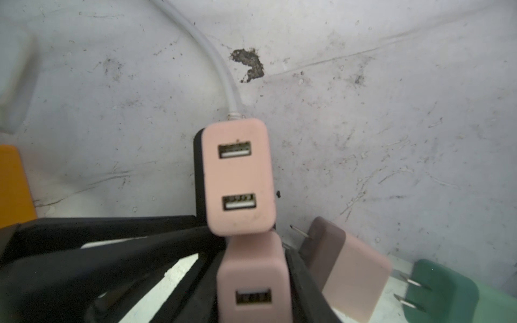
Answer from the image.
1. Of the two upright gridlines in a rule-of-thirds overlay, which one, left or right, is more distant from the loose pink plug at (349, 274)?
left
2. To push the loose pink plug at (349, 274) closer to the green plug at (444, 294), which way in the camera image should the gripper shove it, left or right?
right
3. If a pan meant to centre the green plug at (444, 294) went the wrong way, which edge of the view would the green plug at (444, 294) drift toward, left or right?
right
